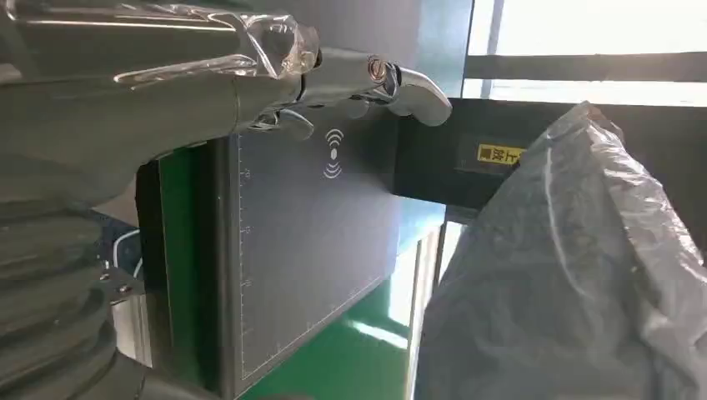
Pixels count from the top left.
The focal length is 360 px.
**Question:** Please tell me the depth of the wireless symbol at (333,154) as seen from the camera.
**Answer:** Maybe 39.8 cm.

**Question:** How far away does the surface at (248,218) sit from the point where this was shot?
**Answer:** It's roughly 30.0 cm from the lens.

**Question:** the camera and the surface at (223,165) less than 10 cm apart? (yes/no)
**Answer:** No.

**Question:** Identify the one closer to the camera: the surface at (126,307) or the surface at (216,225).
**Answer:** It's the surface at (216,225).

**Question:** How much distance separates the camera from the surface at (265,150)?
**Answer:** Roughly 30.4 cm from the viewpoint.

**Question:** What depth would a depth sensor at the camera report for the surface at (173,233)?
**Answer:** 28.2 cm from the camera.

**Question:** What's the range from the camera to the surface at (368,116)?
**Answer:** Depth: 45.6 cm.

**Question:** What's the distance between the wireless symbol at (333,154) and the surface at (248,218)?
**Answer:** About 13.5 cm, straight-line.

